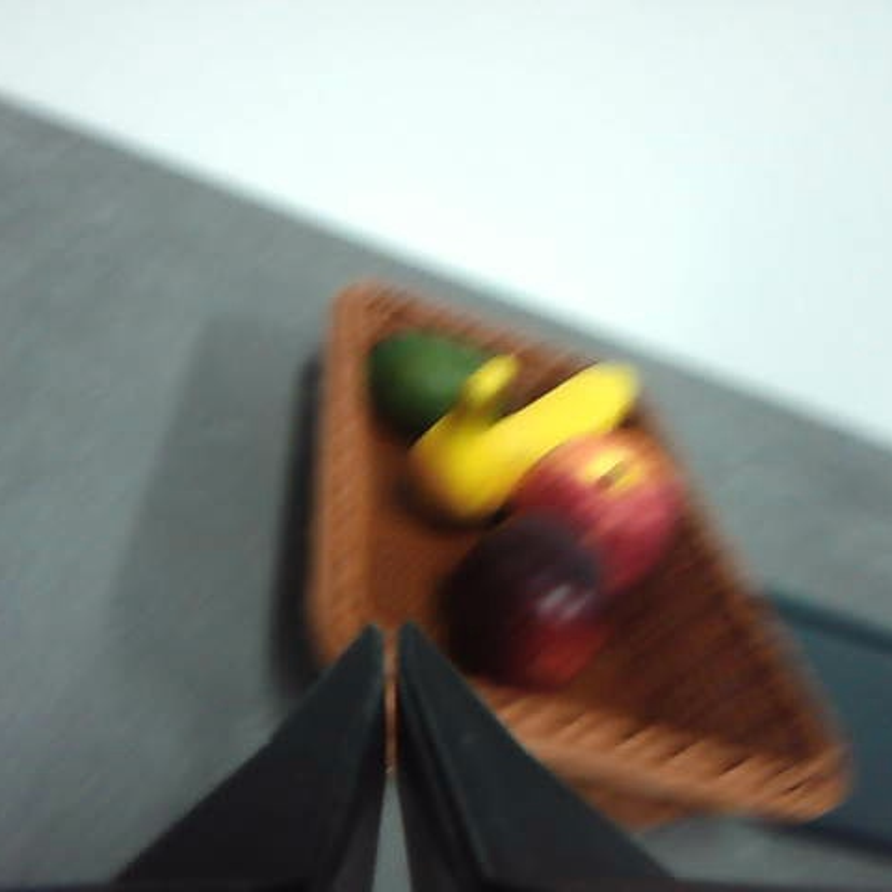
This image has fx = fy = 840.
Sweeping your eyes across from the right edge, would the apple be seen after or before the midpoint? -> before
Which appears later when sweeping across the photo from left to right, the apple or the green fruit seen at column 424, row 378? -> the apple
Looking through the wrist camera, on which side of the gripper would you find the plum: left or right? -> right
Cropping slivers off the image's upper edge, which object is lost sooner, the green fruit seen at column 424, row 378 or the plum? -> the green fruit
